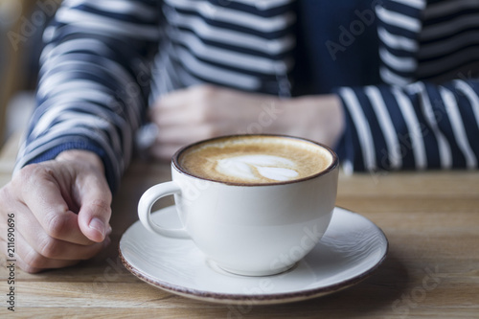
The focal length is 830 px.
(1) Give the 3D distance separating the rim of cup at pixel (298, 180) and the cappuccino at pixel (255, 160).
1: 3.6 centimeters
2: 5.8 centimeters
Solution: 2
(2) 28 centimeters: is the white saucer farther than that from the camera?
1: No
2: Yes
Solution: 2
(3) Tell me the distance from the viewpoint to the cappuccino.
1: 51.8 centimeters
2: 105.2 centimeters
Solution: 1
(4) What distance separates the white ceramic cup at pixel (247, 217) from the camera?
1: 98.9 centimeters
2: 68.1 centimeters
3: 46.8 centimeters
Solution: 3
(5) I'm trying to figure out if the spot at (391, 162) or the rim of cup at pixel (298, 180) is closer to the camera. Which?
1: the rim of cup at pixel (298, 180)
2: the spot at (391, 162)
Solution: 1
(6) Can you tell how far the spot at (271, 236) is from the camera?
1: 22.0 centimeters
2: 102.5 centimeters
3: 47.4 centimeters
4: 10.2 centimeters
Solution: 3
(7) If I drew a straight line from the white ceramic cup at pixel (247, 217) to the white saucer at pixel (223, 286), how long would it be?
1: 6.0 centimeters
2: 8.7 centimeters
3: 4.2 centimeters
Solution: 3
